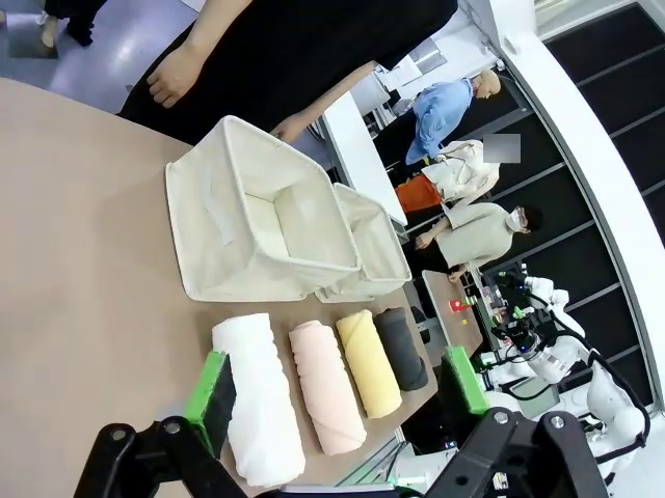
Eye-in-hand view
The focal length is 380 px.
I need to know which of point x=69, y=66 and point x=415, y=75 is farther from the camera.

Point x=415, y=75.

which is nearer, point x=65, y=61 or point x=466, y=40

Point x=65, y=61.

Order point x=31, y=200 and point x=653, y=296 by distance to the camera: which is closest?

Point x=31, y=200.

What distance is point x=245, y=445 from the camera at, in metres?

0.38 m.

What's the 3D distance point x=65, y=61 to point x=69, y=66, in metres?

0.04 m.

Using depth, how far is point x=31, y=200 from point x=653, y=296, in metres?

4.15 m.

